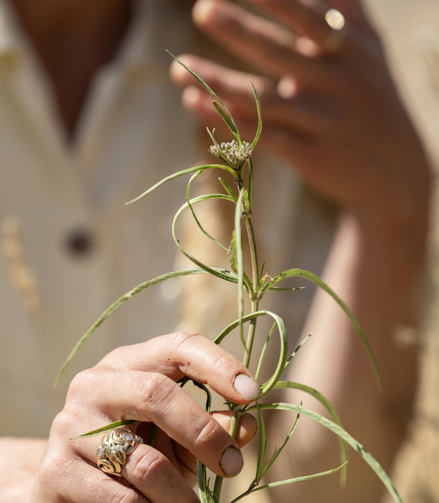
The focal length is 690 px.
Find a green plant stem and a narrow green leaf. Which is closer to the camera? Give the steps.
Green plant stem: at (255, 289), depth ≈ 30.7 cm
Narrow green leaf: at (240, 262), depth ≈ 25.3 cm
Comparison: 25.3 < 30.7
Answer: narrow green leaf
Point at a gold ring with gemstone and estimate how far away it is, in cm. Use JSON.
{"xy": [116, 450], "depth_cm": 31.1}
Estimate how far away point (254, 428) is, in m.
0.330
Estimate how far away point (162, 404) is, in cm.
30.5
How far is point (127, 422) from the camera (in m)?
0.320
